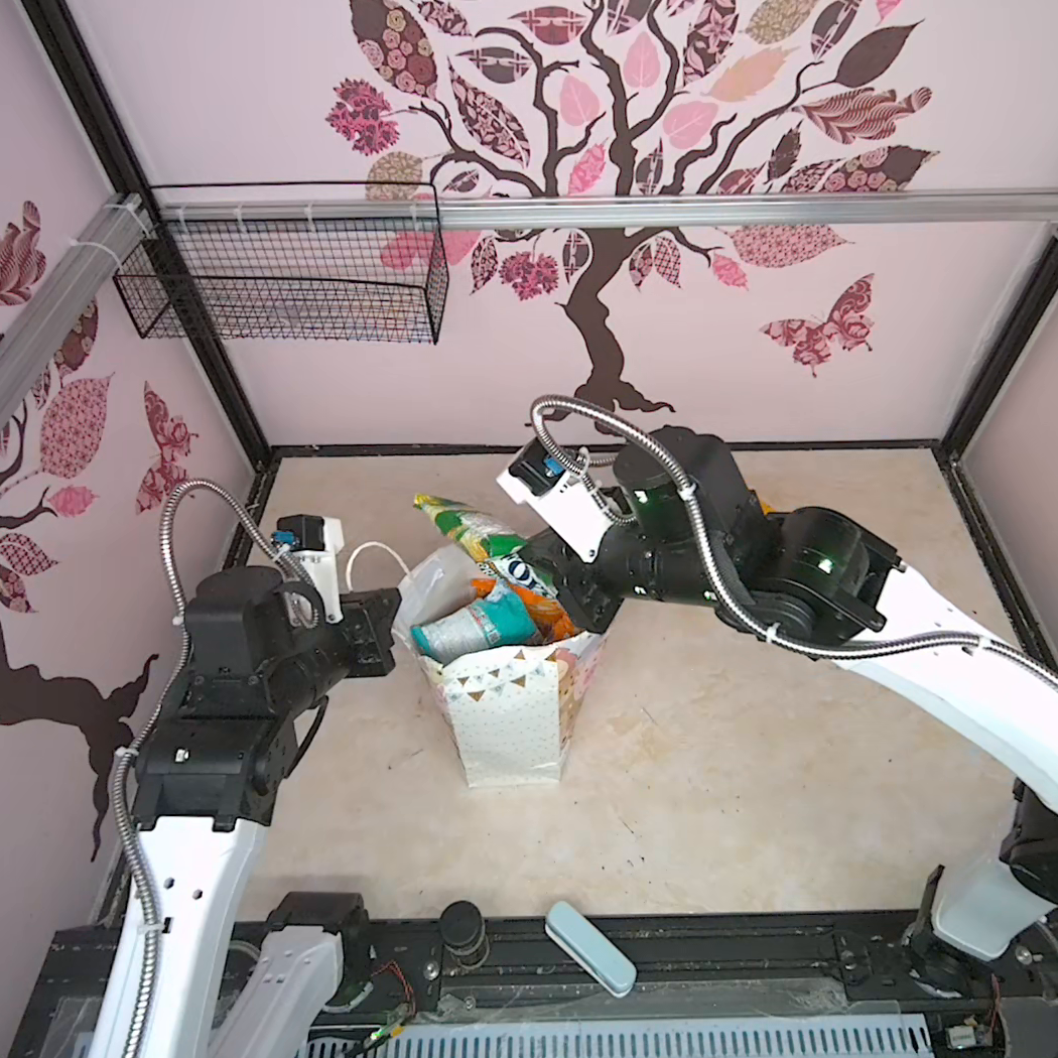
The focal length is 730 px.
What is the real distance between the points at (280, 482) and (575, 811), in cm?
71.0
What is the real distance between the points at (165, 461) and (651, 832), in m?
0.796
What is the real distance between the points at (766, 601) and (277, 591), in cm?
33.1
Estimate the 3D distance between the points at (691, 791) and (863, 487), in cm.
59.2
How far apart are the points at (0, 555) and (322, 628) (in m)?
0.375
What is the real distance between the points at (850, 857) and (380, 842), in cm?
53.7
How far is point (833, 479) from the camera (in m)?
1.190
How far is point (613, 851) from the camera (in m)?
0.832
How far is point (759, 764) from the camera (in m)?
0.898
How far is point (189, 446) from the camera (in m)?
1.056
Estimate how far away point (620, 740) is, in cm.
91.8
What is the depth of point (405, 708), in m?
0.930
